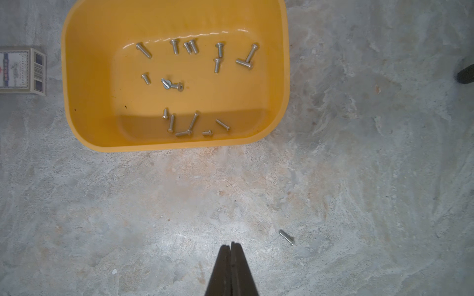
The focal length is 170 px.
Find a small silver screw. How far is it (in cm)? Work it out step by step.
Location: (239, 61)
Opposite edges: (236, 59), (252, 67)
Span in the image = √((252 − 236)² + (67 − 59)²) = 18 px
Real span ≈ 2.5 cm
Distance from the camera = focal length × real span / span in the image = 170 × 2.5 / 18 = 23.6 cm
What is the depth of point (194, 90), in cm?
24.1
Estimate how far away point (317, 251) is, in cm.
22.9
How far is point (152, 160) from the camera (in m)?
0.25
